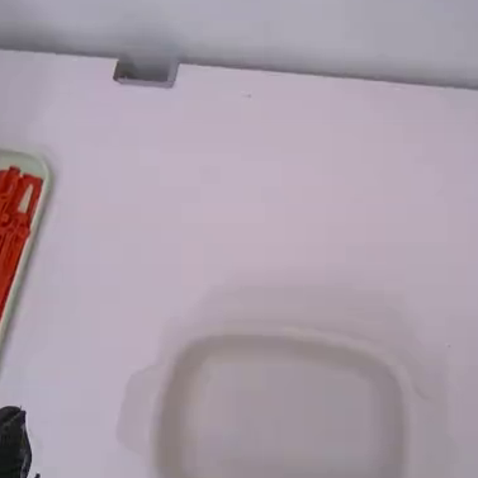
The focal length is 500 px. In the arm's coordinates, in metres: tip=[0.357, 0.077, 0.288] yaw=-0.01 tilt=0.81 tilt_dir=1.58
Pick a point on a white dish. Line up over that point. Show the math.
White dish: at (283, 426)
Where the gripper would land: (277, 433)
Gap right in the picture ≈ 0.005 m
Gap up in the picture ≈ 0.005 m
Picture right, in the arm's axes = (cos(yaw), sin(yaw)) = (cos(-0.01), sin(-0.01)) = (1.000, -0.010)
Picture up, in the arm's axes = (-sin(yaw), cos(yaw)) = (0.010, 1.000)
Move = gap right × picture right + gap up × picture up = 0.005 × (1.000, -0.010) + 0.005 × (0.010, 1.000) = (0.005, 0.005) m
Target = tip + move = (0.357, 0.077) + (0.005, 0.005) = (0.362, 0.082) m
Length of the move = √(0.005² + 0.005²) = 0.007 m
Already lined up (within 0.02 m)? 0.007 < 0.02, so yes
